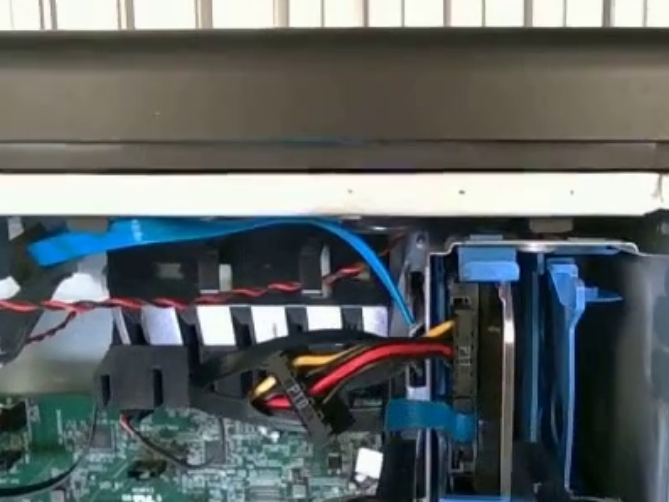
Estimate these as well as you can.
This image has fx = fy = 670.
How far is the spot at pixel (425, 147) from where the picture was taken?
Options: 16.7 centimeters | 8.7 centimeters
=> 16.7 centimeters
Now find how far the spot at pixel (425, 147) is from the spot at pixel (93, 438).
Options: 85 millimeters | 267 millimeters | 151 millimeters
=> 267 millimeters
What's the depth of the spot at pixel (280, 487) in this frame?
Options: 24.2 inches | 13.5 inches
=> 13.5 inches
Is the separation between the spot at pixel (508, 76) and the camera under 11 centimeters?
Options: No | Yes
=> No
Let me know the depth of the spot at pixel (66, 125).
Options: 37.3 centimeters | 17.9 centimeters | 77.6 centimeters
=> 17.9 centimeters
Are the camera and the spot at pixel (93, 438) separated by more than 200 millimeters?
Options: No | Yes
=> Yes
